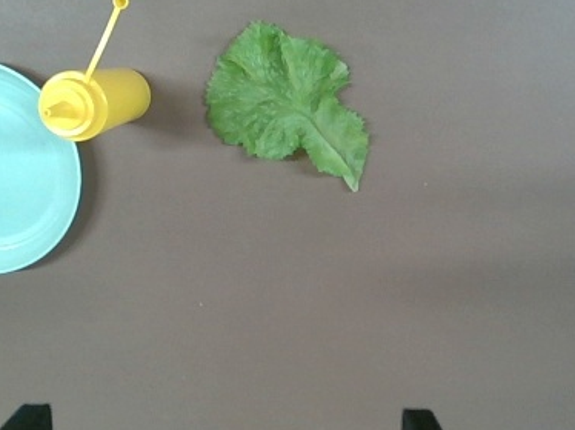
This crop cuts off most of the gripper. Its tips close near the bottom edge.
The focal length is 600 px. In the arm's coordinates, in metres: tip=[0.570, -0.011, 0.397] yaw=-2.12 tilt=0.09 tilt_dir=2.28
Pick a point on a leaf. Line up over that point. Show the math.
Leaf: pixel (275, 83)
Spot straight below the gripper: (267, 182)
Error right in the image ≈ 0.009 m
Error up in the image ≈ 0.091 m
Image right, in the arm's axes = (cos(yaw), sin(yaw)) = (cos(-2.12), sin(-2.12)) = (-0.522, -0.853)
Image up, in the arm's axes = (-sin(yaw), cos(yaw)) = (0.853, -0.522)
Move = error right * image right + error up * image up = 0.009 * (-0.522, -0.853) + 0.091 * (0.853, -0.522) = (0.073, -0.055) m
New position = tip + move = (0.570, -0.011) + (0.073, -0.055) = (0.643, -0.066) m
Distance to move = sqrt(0.073^2 + (-0.055)^2) = 0.091 m
Lined up before moving (within 0.02 m)? 0.091 >= 0.02, so no
